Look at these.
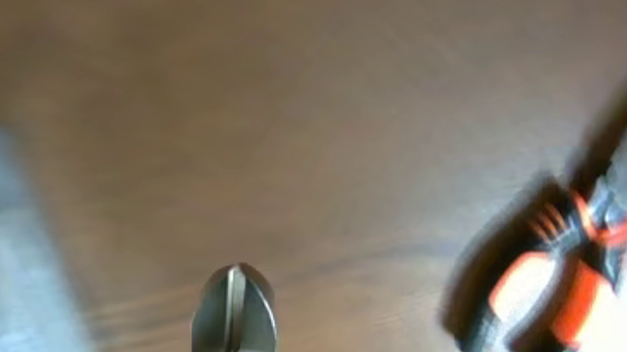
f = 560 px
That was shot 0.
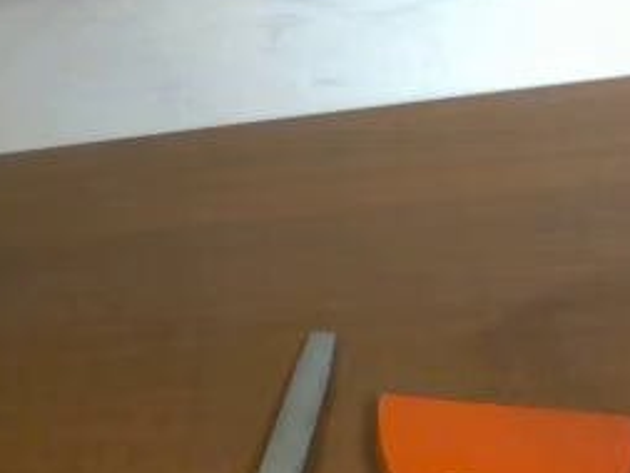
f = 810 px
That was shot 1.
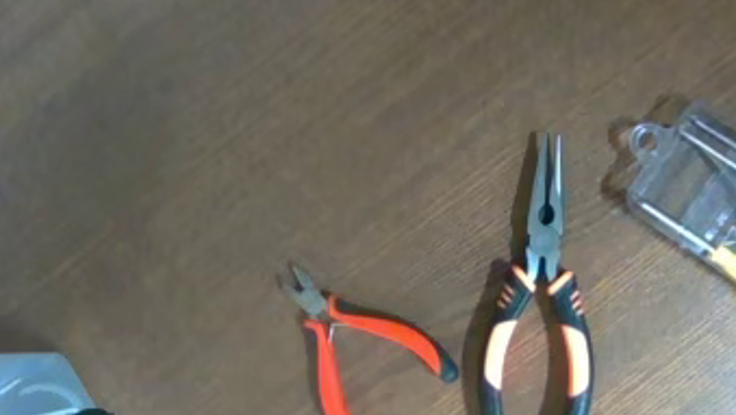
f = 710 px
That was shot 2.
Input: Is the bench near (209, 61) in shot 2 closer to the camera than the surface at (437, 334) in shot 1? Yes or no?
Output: No
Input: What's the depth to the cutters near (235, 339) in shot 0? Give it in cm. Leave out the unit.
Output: 8.0
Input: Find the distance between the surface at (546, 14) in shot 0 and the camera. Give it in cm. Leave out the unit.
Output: 25.7
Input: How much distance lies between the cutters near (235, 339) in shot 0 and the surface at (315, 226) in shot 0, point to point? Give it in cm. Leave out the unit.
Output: 19.5
